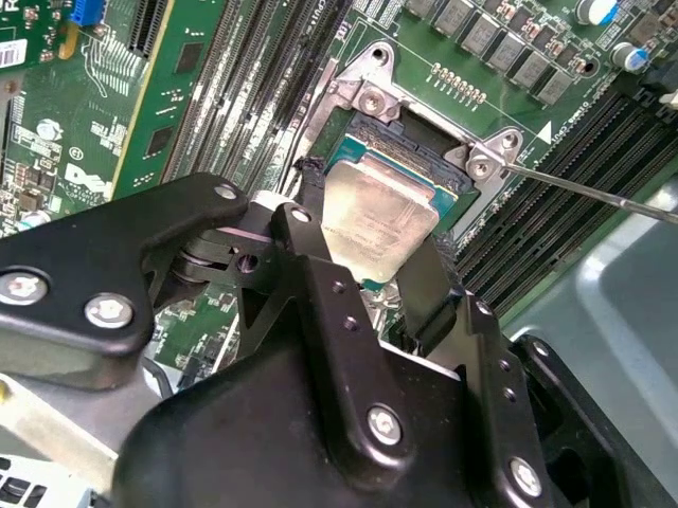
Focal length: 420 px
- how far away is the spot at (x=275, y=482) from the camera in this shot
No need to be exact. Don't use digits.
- Two inches.
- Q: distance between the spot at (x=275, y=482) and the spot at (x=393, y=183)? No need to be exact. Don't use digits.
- Four inches.
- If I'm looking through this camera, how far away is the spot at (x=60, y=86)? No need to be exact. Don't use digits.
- Six inches.
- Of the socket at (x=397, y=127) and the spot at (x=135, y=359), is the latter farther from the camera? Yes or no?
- No.
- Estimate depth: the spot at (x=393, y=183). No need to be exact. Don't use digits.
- Six inches.
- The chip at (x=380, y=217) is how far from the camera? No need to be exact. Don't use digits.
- Six inches.
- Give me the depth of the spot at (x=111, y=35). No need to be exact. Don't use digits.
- Five inches.
